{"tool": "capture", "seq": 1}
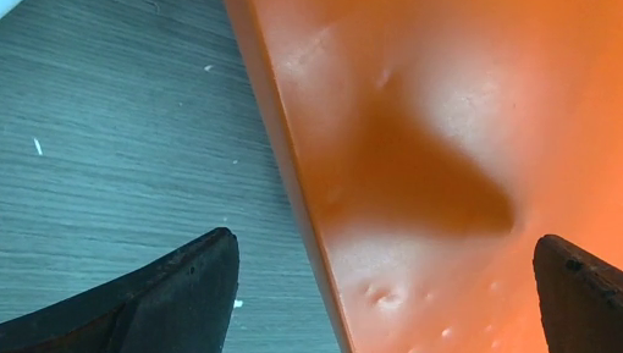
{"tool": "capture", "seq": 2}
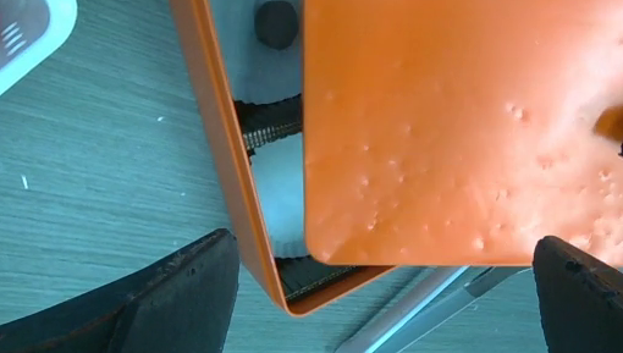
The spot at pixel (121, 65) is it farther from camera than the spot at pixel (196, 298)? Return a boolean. true
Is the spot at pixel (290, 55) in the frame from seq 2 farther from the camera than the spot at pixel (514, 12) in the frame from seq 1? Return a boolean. true
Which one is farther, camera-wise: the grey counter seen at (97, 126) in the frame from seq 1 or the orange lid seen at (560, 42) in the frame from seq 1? grey counter
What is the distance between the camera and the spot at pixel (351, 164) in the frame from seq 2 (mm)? 240
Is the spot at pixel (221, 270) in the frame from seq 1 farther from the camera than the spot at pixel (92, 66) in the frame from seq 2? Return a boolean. false
